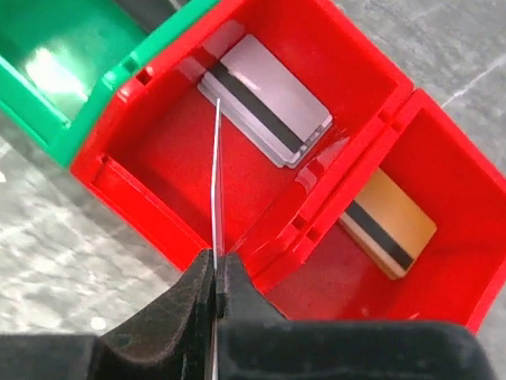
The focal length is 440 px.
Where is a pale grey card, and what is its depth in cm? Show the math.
Location: (266, 101)
Endpoints: (240, 130), (293, 76)
Apparent size = √((293 − 240)² + (130 − 76)²) = 76 px
True size ≈ 5.9 cm
Distance = focal length × true size ÷ apparent size = 440 × 5.9 ÷ 76 = 34.2 cm
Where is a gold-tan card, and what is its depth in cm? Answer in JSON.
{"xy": [387, 222], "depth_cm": 33.0}
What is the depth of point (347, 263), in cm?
32.7
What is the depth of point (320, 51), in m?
0.296
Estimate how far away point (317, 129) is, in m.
0.329
